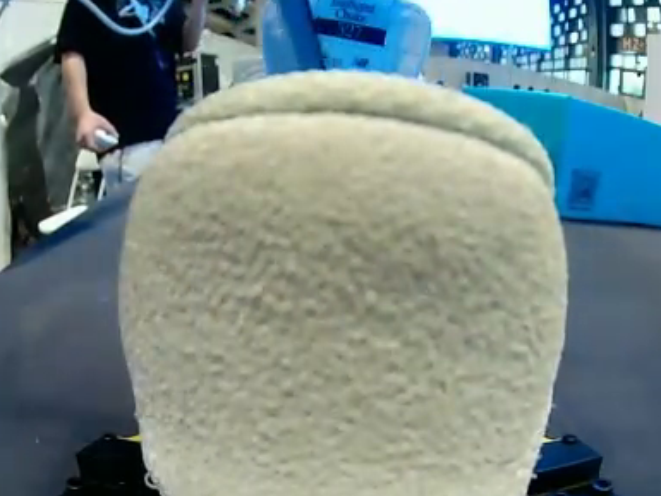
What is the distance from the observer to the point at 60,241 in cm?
35.9

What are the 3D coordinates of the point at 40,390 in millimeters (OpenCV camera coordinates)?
(-167, 74, 144)

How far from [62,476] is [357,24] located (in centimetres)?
23.8

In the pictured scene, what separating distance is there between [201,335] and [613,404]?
18.7 centimetres

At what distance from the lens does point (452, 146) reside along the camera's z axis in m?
0.046

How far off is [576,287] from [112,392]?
1.015ft

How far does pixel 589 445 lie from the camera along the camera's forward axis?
0.108 meters

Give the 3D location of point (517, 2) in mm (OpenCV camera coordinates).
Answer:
(825, -1155, 1208)

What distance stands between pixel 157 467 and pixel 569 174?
0.425m

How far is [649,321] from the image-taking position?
17.8 cm

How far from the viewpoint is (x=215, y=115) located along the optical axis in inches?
1.98

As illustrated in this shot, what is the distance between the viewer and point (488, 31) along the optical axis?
1.343 m

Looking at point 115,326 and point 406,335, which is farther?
point 115,326

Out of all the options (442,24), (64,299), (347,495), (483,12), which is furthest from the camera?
(442,24)

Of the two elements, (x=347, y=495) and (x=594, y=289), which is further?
(x=594, y=289)

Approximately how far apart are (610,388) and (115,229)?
47.1 cm

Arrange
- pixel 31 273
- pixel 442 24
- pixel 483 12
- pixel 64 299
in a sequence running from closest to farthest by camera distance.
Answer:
pixel 64 299 → pixel 31 273 → pixel 483 12 → pixel 442 24

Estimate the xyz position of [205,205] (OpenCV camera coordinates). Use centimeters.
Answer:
(-1.7, -0.6, 4.7)

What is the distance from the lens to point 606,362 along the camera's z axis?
152 mm

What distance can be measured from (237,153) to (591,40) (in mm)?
6911

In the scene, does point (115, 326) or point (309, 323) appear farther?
point (115, 326)

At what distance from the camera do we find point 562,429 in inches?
4.71

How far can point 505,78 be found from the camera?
199.28 inches
